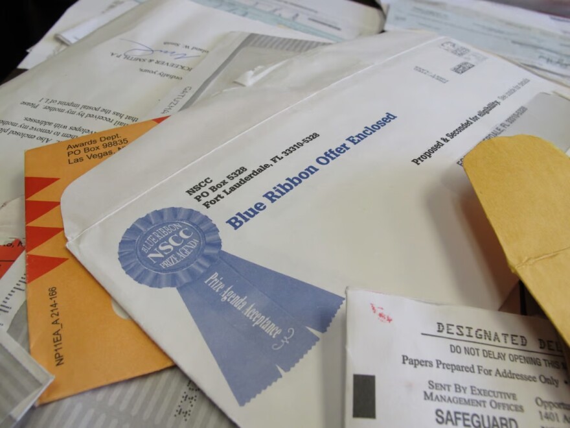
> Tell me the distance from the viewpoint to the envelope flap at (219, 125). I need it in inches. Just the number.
12.0
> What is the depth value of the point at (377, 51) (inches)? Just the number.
13.9
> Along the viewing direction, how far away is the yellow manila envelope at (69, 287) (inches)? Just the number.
9.9
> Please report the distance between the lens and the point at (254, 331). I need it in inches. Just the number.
9.4
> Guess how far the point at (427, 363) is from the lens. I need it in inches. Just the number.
8.9
